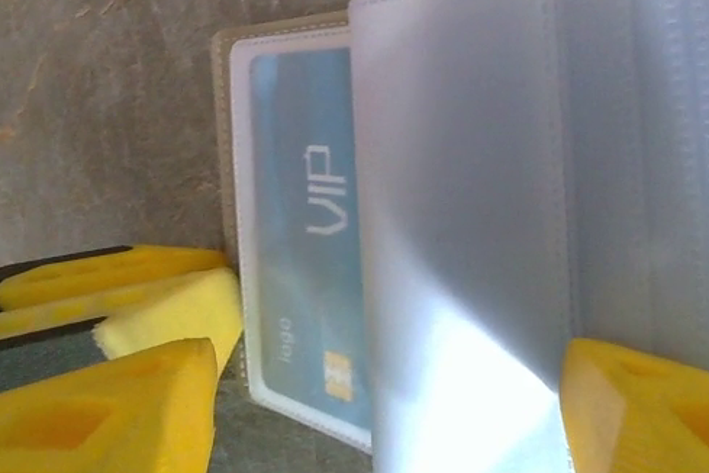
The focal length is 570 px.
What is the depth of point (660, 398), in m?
0.071
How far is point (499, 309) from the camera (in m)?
0.096
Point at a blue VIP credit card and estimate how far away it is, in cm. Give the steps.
Pixel: (306, 244)
Opposite edges: (292, 52), (314, 409)
Span in the image = √((314 − 292)² + (409 − 52)²) = 358 px
Real span ≈ 8.8 cm
Depth = focal length × real span ÷ span in the image = 570 × 8.8 ÷ 358 = 14.0 cm
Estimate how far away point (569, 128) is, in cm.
8.8
